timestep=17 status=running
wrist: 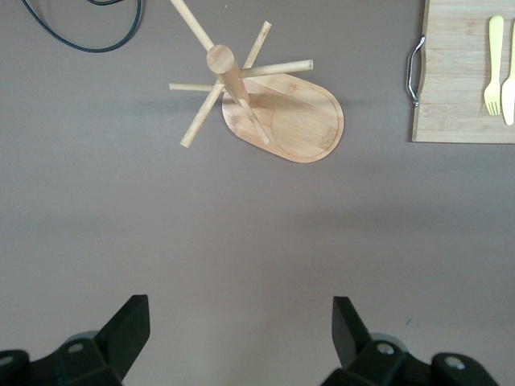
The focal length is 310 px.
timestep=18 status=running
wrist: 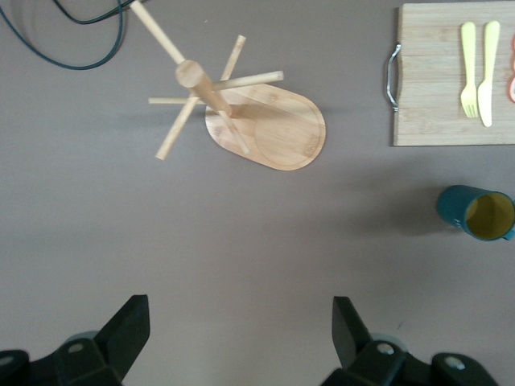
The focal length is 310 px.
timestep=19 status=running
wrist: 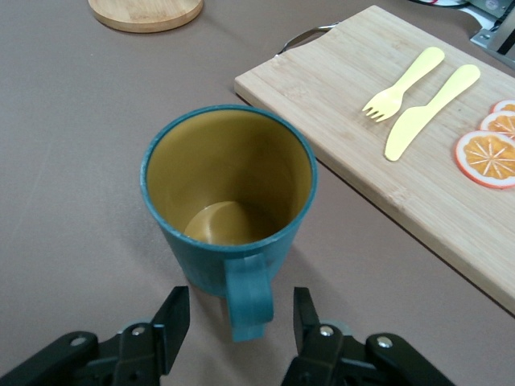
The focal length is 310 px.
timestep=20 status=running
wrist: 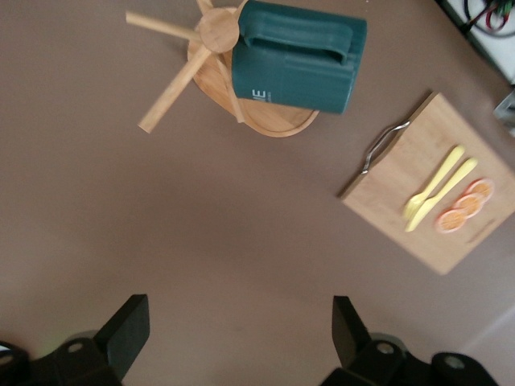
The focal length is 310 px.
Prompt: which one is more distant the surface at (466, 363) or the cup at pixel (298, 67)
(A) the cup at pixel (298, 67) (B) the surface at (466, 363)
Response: A

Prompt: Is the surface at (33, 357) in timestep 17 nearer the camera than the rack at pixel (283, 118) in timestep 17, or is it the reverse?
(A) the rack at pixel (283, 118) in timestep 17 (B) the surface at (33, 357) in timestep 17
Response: A

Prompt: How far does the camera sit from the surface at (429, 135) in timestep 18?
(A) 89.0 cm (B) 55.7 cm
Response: B

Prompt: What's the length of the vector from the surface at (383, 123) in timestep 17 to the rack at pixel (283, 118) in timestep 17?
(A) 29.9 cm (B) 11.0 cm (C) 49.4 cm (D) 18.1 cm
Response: D

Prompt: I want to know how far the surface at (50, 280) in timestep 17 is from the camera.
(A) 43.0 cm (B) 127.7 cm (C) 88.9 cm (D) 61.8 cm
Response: D

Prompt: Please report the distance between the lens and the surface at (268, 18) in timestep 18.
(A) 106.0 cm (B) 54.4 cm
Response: B

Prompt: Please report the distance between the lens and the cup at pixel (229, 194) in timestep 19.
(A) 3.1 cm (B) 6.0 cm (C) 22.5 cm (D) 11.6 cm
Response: C

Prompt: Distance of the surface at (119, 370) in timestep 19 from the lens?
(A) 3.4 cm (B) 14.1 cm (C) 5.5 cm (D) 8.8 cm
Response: D

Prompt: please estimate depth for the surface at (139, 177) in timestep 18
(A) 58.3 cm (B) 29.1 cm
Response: A

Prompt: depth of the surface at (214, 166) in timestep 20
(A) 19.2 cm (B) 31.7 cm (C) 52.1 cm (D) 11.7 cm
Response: C

